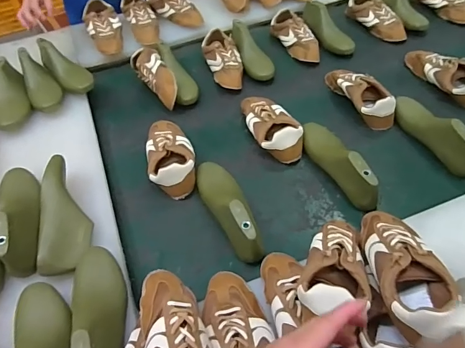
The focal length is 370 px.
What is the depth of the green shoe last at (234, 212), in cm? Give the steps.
Edge pixels: (201, 163), (261, 259)
Real size parallel to the image plane ~ 23.0 cm
Apparent size = sqrt((261 - 201)**2 + (259 - 163)**2) = 113 px
Distance from the camera = focal length * real size / apparent size = 370 * 23.0 / 113 = 75.3 cm
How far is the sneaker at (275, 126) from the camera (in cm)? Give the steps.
Edge pixels: (242, 100), (302, 155)
Real size parallel to the image plane ~ 20.2 cm
Apparent size = sqrt((302 - 242)**2 + (155 - 100)**2) = 81 px
Distance from the camera = focal length * real size / apparent size = 370 * 20.2 / 81 = 92.3 cm
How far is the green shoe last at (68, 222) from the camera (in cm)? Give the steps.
Edge pixels: (61, 155), (54, 275)
Real size parallel to the image plane ~ 23.3 cm
Apparent size = sqrt((61 - 54)**2 + (275 - 155)**2) = 120 px
Distance from the camera = focal length * real size / apparent size = 370 * 23.3 / 120 = 71.8 cm
